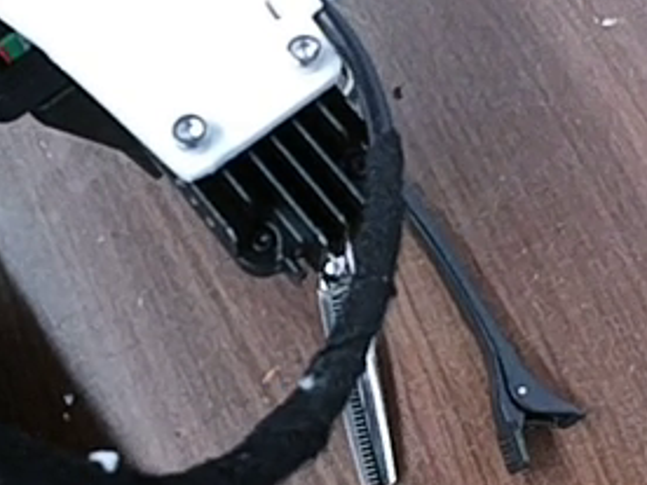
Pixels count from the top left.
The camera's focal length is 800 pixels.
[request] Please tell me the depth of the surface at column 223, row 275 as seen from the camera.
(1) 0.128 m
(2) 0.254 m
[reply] 2
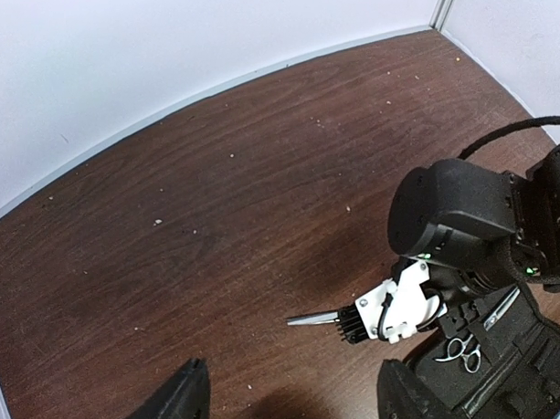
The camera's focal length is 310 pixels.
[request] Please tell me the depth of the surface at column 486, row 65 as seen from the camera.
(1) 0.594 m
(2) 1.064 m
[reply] 1
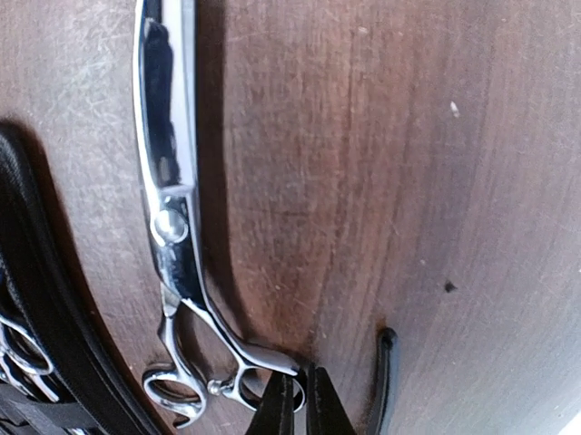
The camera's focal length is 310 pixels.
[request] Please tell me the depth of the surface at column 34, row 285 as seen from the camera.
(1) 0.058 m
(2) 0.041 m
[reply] 1
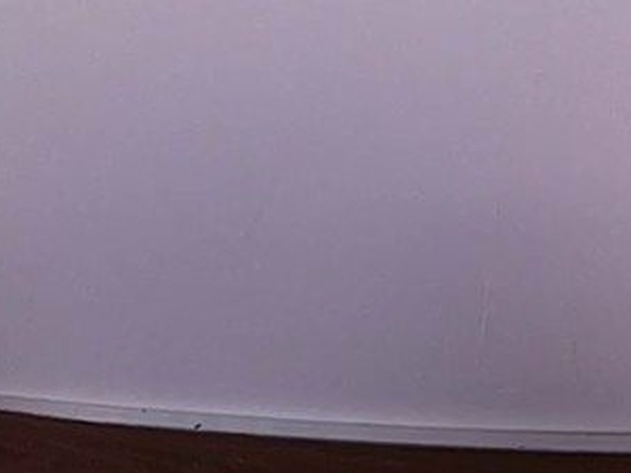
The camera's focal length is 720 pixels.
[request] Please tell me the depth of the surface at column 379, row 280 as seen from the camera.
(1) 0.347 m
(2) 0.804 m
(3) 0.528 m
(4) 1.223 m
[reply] 3
